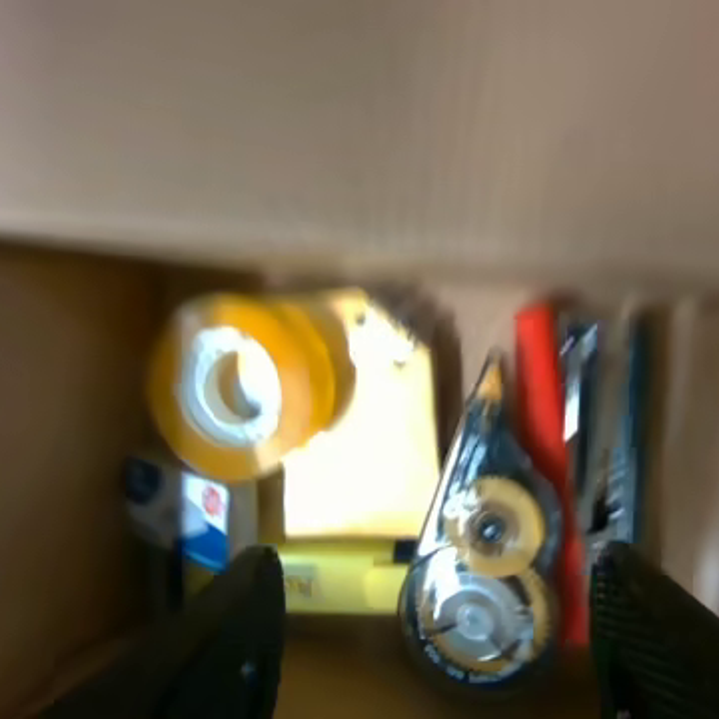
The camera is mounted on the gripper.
> Where does the tape roll seen at [240, 372] sit laterally compared with the fingertips? Measure in cm. Use a full sentence.
To line the gripper up with the tape roll seen at [240, 372], it needs to move 6.2 cm to the left.
> What forward distance along the gripper's axis separates the fingertips from the tape roll seen at [240, 372]? Measure in cm. Use a full sentence.
The forward distance from the fingertips along the tool axis to the tape roll seen at [240, 372] is 11.6 cm.
